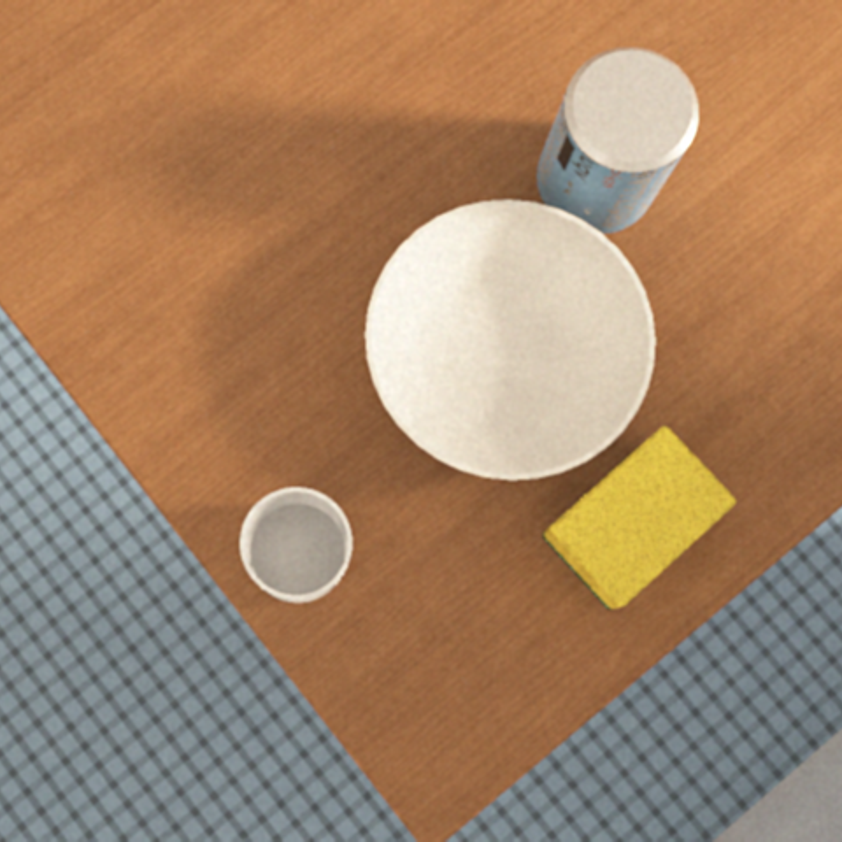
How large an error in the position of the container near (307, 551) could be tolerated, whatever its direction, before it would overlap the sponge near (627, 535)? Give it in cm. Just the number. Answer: 11
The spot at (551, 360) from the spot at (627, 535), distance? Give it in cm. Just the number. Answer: 12
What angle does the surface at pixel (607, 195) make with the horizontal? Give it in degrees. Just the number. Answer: 90
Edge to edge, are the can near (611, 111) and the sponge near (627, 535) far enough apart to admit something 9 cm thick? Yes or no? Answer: yes
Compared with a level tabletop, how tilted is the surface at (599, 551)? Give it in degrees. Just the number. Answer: 0
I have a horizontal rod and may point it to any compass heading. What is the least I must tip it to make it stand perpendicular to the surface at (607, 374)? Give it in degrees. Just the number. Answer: 48
